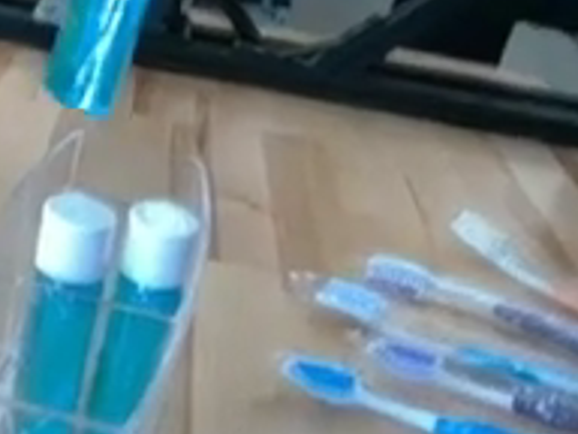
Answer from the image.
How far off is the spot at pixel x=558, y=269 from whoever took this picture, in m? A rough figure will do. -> 0.61 m
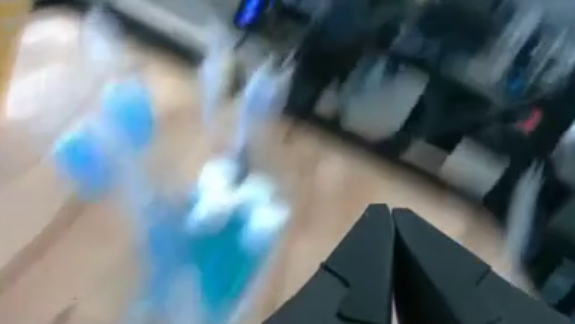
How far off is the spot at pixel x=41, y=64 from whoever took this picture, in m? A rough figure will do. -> 0.50 m
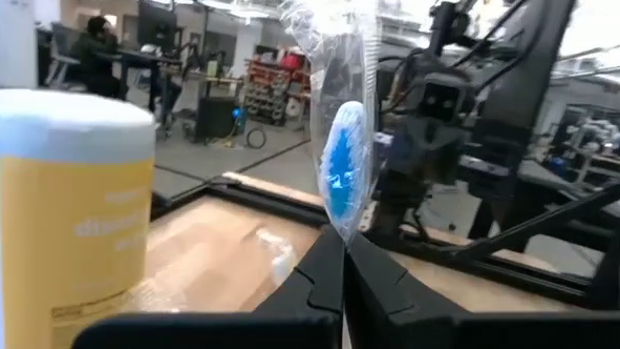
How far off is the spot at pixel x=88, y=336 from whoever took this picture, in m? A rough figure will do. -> 0.04 m
